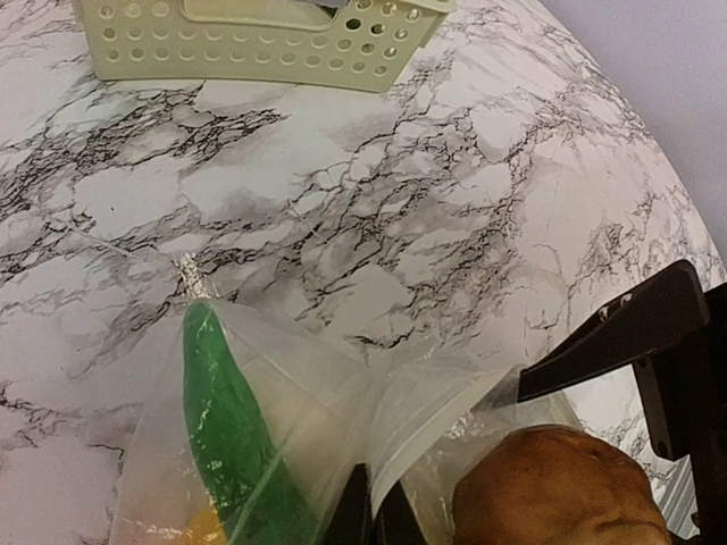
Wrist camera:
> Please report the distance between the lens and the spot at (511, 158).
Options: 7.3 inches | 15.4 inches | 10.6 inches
10.6 inches
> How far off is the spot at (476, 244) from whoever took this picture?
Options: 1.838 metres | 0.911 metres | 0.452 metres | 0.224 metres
0.224 metres
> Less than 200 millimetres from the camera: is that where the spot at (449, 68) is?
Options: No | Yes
No
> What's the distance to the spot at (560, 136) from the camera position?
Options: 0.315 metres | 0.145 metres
0.315 metres
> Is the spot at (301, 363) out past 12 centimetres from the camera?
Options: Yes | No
Yes
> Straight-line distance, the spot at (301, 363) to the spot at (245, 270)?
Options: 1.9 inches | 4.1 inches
1.9 inches
